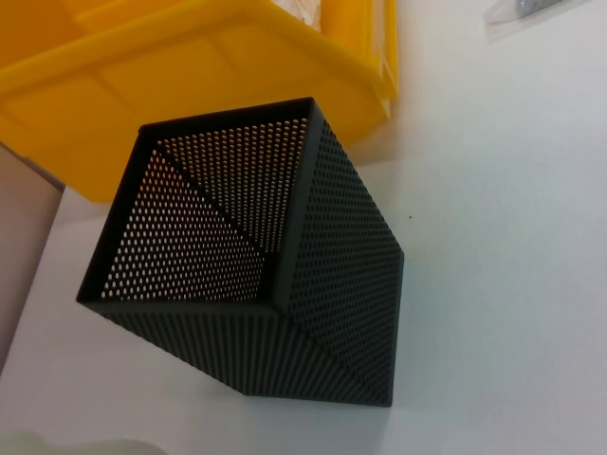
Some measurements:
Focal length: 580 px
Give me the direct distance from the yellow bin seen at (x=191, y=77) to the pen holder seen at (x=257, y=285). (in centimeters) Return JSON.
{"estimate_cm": 10.1}
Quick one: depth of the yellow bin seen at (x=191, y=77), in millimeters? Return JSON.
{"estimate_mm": 260}
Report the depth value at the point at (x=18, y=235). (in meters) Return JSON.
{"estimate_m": 0.369}
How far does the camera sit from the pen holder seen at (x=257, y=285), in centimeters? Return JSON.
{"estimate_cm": 27.8}
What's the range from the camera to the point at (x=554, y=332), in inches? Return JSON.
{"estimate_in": 8.8}
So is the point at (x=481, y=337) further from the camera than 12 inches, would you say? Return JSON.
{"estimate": false}
